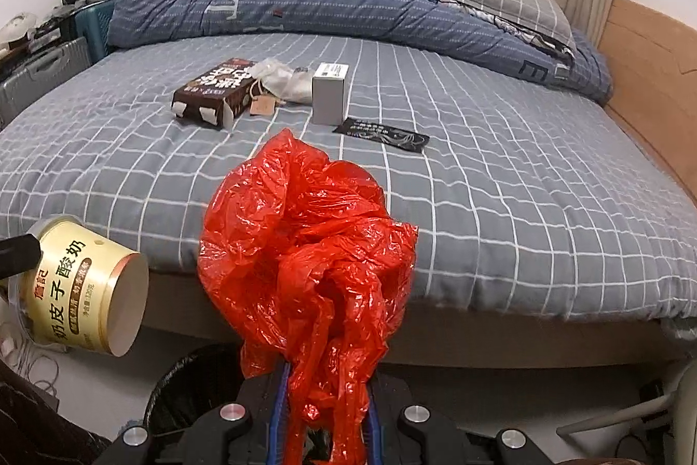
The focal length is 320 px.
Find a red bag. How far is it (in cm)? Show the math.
Pixel: (306, 262)
Endpoints: (206, 290), (388, 337)
Apparent span = sqrt((388 - 206)^2 + (337 - 290)^2) = 188 px
Real span: about 5.9 cm
Depth = focal length * real span / apparent span = 320 * 5.9 / 188 = 10.0 cm
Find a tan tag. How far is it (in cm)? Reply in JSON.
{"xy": [263, 105], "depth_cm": 40.8}
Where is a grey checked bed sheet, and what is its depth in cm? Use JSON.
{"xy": [540, 211], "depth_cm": 31.8}
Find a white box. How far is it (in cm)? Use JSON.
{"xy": [329, 77], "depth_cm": 34.5}
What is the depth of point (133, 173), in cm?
30.7
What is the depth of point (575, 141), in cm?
48.5
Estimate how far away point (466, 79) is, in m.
0.671
